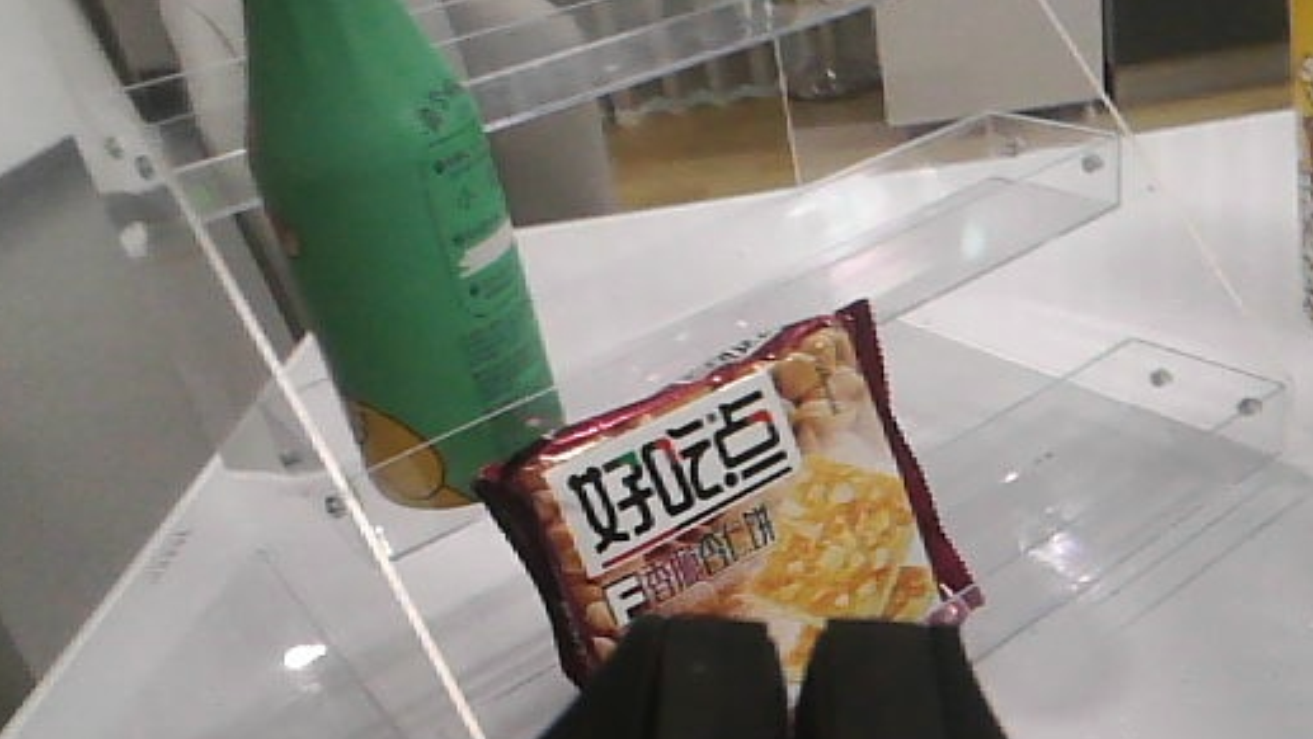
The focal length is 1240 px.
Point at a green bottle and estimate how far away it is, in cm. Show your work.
Pixel: (374, 171)
Edge pixels: (266, 209), (486, 145)
Size in pixels = √((486 - 266)² + (209 - 145)²) = 229 px
Real size ≈ 6.4 cm
Depth = focal length · real size / size in pixels = 1240 · 6.4 / 229 = 34.7 cm
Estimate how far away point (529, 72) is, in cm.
44.5
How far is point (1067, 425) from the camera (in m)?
0.575
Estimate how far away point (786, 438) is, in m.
0.394
